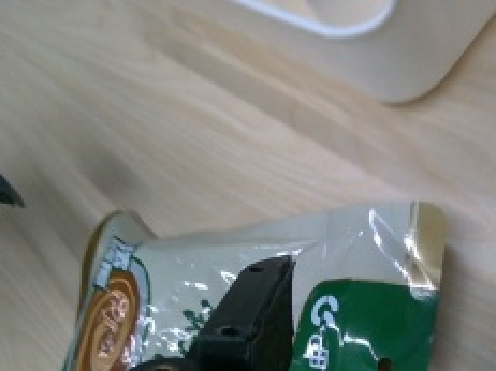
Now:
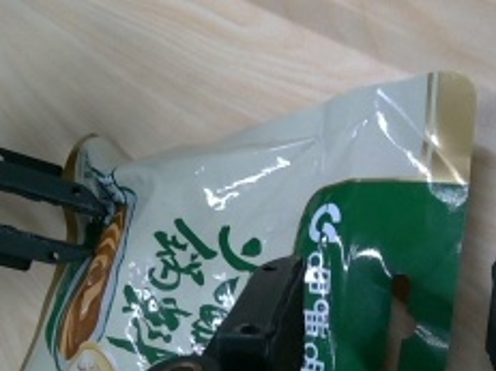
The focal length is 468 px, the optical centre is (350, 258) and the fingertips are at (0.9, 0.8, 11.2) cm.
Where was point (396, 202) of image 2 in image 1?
[383, 300]
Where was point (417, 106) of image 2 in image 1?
[402, 226]
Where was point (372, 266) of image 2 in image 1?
[362, 352]
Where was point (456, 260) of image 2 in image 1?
[428, 349]
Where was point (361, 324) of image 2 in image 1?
out of view
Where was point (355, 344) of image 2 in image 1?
out of view
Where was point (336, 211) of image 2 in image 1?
[334, 302]
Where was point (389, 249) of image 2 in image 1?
[376, 338]
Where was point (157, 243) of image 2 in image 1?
[185, 319]
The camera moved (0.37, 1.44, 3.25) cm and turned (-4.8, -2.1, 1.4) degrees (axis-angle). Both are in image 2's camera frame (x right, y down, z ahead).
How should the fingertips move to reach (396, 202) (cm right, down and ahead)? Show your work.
In image 1: (383, 300)
Lens distortion: small
Without the rotation = (383, 300) rotated by (4.8, 2.1, -1.4) degrees = (401, 260)
Disparity in y = 260 - 202 = 58 px
Pixels from centre = 260 - 258 = 2 px
Depth = (focal length × move down - pixels from centre × move ahead) / disparity = (468 × 1.44 - 2 × 3.25) / 58 = (673.92 - 6.5) / 58 = 667.42 / 58 = 11.5 cm
Right of the camera = (x - centre x) × depth / focal length = (396 - 350) × 11.5 / 468 = 1.1 cm
Down from the camera = (y - centre y) × depth / focal length = (202 - 258) × 11.5 / 468 = -1.4 cm
Offset = (right, down, depth) - fingertips = (1.1, -1.4, 11.5) - (0.9, 0.8, 11.2) = (0.2, -2.2, 0.3) cm
Would closing now pinch that exact spot? no
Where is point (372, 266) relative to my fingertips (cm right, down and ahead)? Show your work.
In image 1: (362, 352)
Lens distortion: small
Without the rotation = (362, 352) rotated by (4.8, 2.1, -1.4) degrees = (381, 311)
Disparity in y = 311 - 266 = 45 px
Pixels from centre = 311 - 258 = 53 px
Depth = (focal length × move down - pixels from centre × move ahead) / disparity = (468 × 1.44 - 53 × 3.25) / 45 = (673.92 - 172.25) / 45 = 501.67 / 45 = 11.1 cm
Right of the camera = (x - centre x) × depth / focal length = (372 - 350) × 11.1 / 468 = 0.5 cm
Down from the camera = (y - centre y) × depth / focal length = (266 - 258) × 11.1 / 468 = 0.2 cm
Offset = (right, down, depth) - fingertips = (0.5, 0.2, 11.1) - (0.9, 0.8, 11.2) = (-0.4, -0.6, -0.1) cm
Would closing now pinch that exact spot? yes
